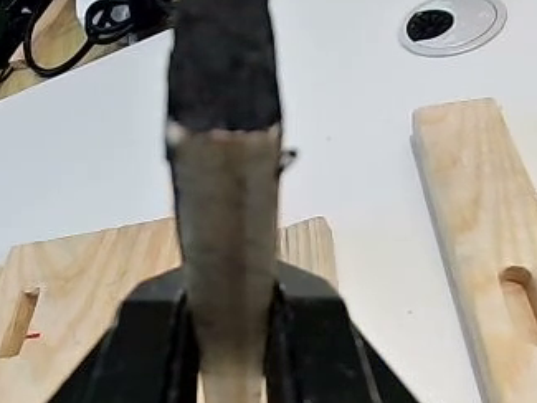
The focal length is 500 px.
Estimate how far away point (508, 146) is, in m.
0.213
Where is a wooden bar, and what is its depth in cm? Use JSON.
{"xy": [222, 149], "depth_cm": 5.4}
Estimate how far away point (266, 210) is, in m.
0.064
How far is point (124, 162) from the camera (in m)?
0.332
